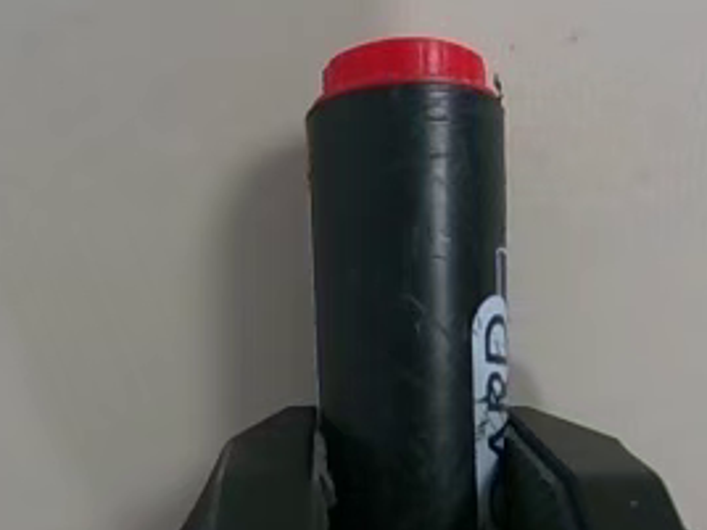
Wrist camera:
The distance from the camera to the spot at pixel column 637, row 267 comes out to 108 millimeters.
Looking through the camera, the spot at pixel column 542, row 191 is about 110 millimeters away.
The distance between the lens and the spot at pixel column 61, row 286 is 114 millimeters.
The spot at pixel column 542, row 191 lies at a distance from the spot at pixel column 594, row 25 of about 19 millimeters.
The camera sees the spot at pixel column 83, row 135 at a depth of 117 millimeters.
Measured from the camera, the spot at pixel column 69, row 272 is 114 millimeters away.
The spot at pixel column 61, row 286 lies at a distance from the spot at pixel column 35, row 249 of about 5 millimeters.
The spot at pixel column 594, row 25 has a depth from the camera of 113 millimeters.
